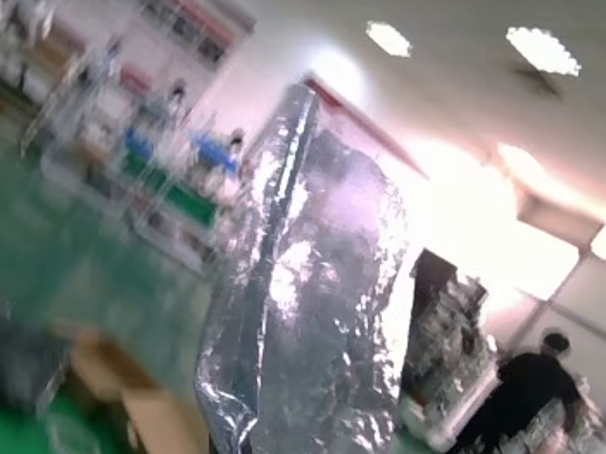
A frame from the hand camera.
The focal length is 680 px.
Of the spot at column 382, row 92 and the spot at column 133, row 382, the camera is closer to the spot at column 133, row 382.
Measured from the camera, the spot at column 259, row 4 is 871 cm away.
Between the spot at column 330, row 9 and the spot at column 484, row 25, the one that lies farther from the camera is the spot at column 330, row 9.
